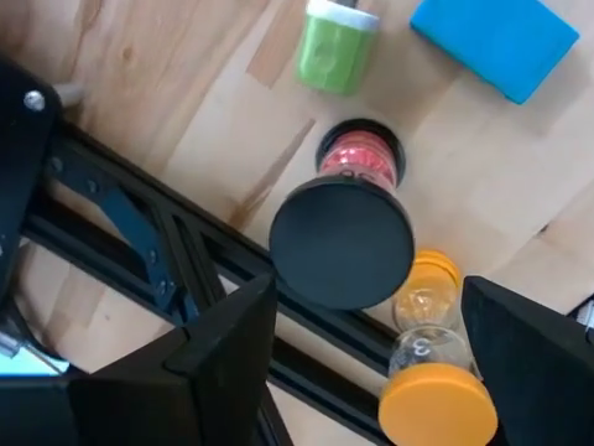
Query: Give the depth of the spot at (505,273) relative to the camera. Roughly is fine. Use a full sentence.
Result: The camera is separated from the spot at (505,273) by 22 cm.
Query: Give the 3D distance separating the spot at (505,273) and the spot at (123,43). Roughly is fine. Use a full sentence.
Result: The actual distance between the spot at (505,273) and the spot at (123,43) is close to 24 cm.
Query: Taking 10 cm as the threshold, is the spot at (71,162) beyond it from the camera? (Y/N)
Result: Y
